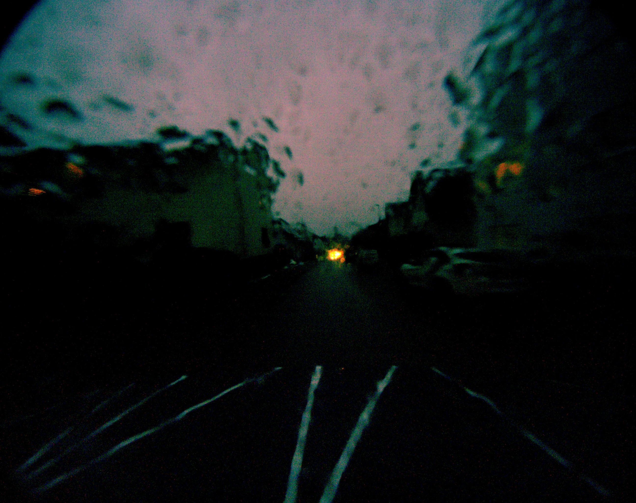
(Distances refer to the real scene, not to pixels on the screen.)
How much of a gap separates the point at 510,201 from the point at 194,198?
13.2 meters

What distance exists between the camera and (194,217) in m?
10.5

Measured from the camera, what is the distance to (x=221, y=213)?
36.8ft

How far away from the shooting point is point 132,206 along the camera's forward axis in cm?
1072

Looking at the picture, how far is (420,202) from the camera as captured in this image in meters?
20.1

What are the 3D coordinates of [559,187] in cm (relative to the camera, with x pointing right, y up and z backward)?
(721, 199, -670)

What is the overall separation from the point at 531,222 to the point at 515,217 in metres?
0.70

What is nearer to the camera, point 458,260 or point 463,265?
point 463,265

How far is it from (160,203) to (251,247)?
18.8 feet

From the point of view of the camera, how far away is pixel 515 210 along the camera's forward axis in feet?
27.2

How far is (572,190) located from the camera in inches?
250

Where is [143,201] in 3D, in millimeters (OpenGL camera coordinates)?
(-8399, 2491, -10665)

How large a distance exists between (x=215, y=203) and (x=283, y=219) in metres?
41.6

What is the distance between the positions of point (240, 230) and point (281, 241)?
25969 mm

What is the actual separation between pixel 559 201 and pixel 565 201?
159mm

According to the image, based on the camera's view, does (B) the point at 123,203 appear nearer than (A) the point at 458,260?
No

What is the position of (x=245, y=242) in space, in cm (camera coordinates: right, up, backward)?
(-464, 73, -1416)

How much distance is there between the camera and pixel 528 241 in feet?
25.5

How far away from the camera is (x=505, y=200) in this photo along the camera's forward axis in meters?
8.73

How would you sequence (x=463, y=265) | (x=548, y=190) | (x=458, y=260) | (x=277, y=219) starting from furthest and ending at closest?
(x=277, y=219) → (x=548, y=190) → (x=458, y=260) → (x=463, y=265)

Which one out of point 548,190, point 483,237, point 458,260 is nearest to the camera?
point 458,260

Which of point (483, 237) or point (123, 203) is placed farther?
point (123, 203)

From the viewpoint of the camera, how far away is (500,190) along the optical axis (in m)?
9.12
